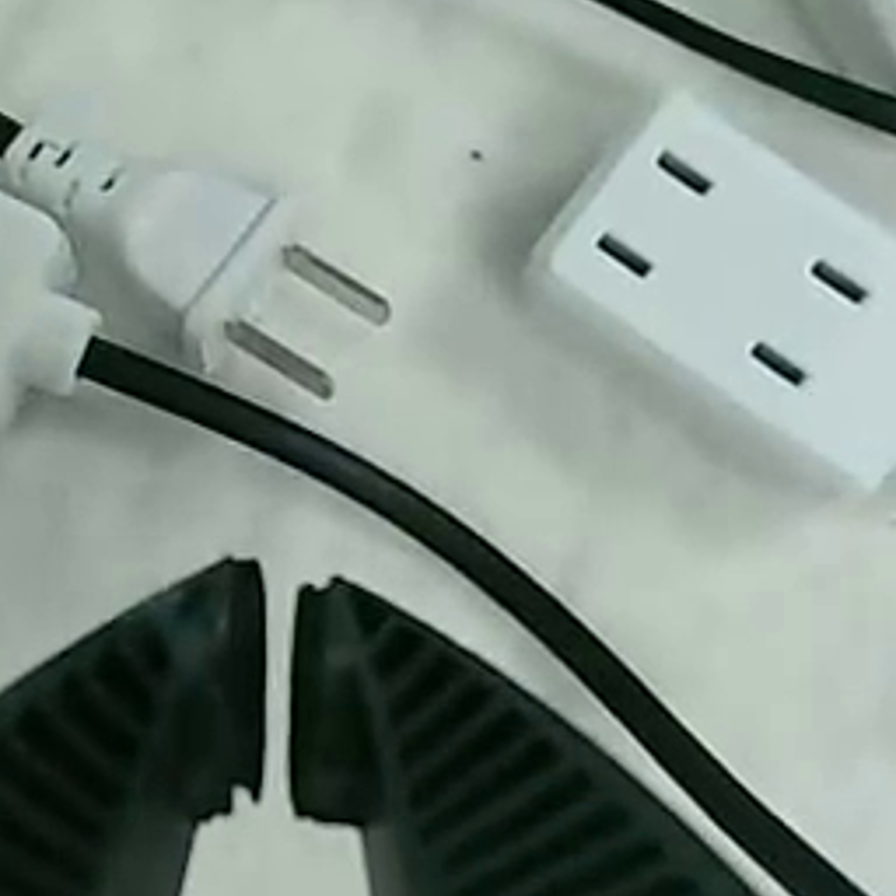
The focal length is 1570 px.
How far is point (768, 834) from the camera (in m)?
0.190
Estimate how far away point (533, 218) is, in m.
0.210
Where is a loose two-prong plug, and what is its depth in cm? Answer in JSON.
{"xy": [236, 302], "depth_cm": 20.4}
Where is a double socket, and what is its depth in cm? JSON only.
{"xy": [757, 285], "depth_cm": 18.8}
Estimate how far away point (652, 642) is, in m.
0.198
